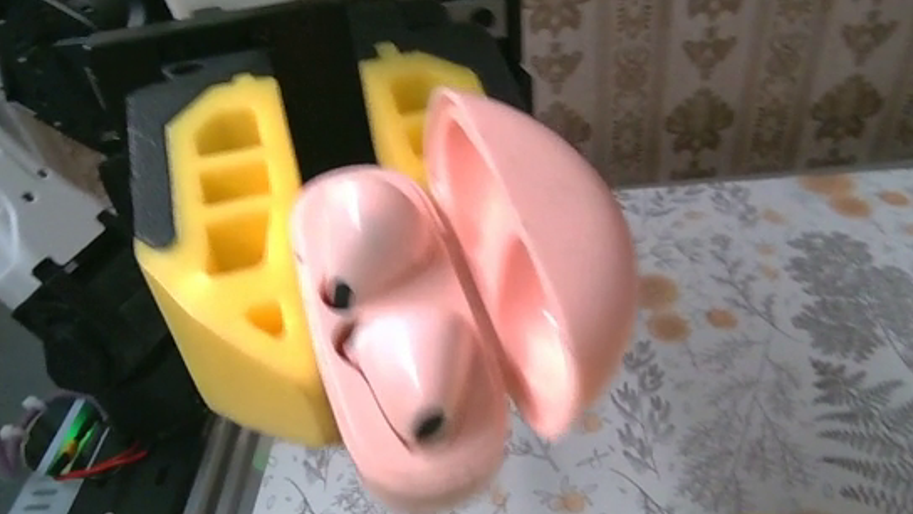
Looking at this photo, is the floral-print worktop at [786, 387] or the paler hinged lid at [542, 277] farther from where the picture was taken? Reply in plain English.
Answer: Of the floral-print worktop at [786, 387] and the paler hinged lid at [542, 277], the camera is farther from the floral-print worktop.
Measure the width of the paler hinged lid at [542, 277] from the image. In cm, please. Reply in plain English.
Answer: To grasp the paler hinged lid at [542, 277], the gripper must open about 2 cm.
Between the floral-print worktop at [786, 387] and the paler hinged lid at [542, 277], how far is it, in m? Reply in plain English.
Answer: A string stretched from the paler hinged lid at [542, 277] to the floral-print worktop at [786, 387] would measure 0.41 m.
